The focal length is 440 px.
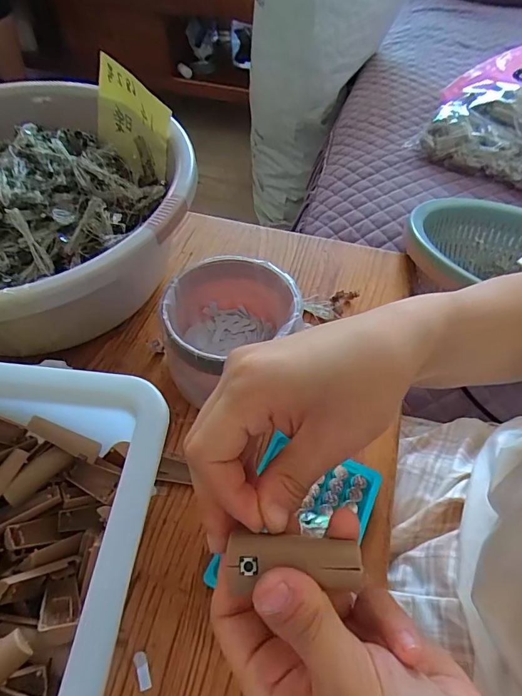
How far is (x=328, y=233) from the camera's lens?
703 mm

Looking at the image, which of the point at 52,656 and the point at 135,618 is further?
the point at 135,618

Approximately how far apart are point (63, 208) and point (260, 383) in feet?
1.166

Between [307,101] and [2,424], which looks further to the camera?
[307,101]

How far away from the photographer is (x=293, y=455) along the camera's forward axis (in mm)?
176

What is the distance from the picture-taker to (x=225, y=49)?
5.602 feet

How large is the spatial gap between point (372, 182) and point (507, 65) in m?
0.429

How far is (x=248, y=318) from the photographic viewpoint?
451 millimetres

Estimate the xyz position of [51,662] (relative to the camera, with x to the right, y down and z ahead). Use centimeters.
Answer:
(-11.0, 16.6, 23.1)

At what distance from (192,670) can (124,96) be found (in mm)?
524

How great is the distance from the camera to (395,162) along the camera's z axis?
0.777 meters

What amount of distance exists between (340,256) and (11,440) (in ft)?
1.277

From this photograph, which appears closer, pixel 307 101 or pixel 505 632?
pixel 505 632

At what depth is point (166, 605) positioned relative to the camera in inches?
12.42

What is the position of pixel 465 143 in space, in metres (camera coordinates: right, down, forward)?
(0.346, -0.346, 0.741)

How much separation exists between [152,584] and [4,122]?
0.492 metres

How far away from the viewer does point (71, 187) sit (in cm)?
44.6

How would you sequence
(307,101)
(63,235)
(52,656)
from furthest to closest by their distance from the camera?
(307,101) → (63,235) → (52,656)

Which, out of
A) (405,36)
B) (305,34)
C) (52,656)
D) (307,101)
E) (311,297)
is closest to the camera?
(52,656)

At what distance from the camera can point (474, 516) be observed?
32.6 cm

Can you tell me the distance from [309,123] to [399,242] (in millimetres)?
565

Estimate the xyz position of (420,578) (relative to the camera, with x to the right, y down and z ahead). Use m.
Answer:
(0.121, 0.174, 0.332)

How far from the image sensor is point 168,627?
0.308 m
